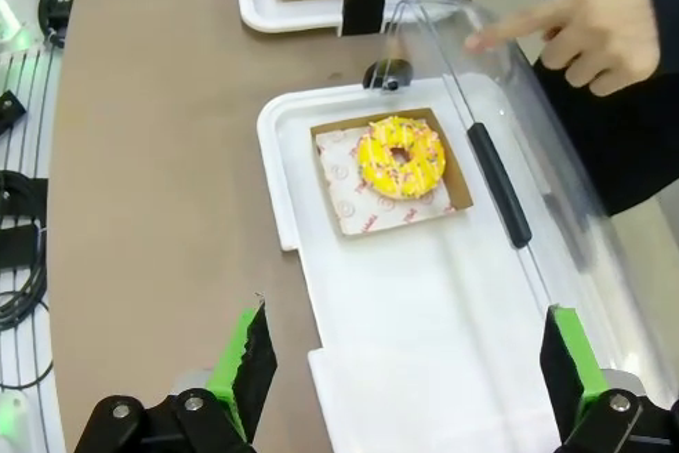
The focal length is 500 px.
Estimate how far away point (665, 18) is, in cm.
32.2
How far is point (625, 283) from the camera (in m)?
0.497
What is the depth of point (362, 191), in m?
0.530
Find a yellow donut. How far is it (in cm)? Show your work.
Position in the image: (406, 177)
Opposite edges: (358, 157), (443, 157)
Size in the image = 443 − 358 = 85 px
True size ≈ 9.1 cm
Distance from the camera = focal length × true size / size in the image = 500 × 9.1 / 85 = 53.5 cm
